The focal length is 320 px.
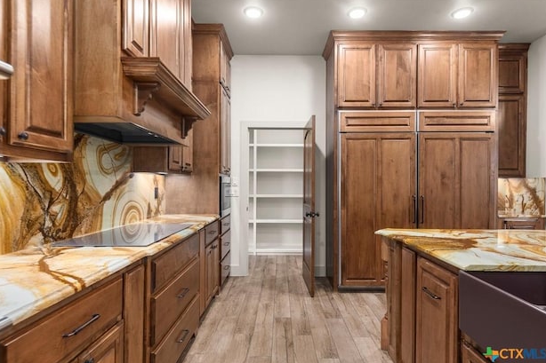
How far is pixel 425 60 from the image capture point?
12.2ft

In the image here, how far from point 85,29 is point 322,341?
257 centimetres

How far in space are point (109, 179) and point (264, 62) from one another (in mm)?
2876

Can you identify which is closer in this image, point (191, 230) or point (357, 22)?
point (191, 230)

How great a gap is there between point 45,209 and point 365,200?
9.92 feet

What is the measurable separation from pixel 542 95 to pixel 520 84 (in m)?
0.28

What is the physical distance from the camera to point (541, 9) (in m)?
3.31

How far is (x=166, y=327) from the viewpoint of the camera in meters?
1.84

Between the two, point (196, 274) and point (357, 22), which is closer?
point (196, 274)

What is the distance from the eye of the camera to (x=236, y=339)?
2.57 meters

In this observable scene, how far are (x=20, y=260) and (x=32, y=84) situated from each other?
70cm

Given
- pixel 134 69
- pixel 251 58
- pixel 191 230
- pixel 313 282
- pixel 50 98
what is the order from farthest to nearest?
1. pixel 251 58
2. pixel 313 282
3. pixel 191 230
4. pixel 134 69
5. pixel 50 98

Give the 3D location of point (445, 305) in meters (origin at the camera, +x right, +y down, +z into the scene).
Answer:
(0.79, 0.57, 1.46)

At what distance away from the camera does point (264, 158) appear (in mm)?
5879

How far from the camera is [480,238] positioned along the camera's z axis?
6.37ft

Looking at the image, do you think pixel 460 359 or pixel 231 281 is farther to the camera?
pixel 231 281

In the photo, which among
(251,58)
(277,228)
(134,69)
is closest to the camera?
(134,69)

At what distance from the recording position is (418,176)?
3.67 m

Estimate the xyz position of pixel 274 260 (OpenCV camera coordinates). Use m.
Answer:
(0.02, 1.30, 5.27)

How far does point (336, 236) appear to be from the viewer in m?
3.75

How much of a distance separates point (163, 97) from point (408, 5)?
2.63 meters

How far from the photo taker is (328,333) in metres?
2.67

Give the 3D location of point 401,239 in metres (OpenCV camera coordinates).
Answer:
(0.79, 0.36, 1.97)
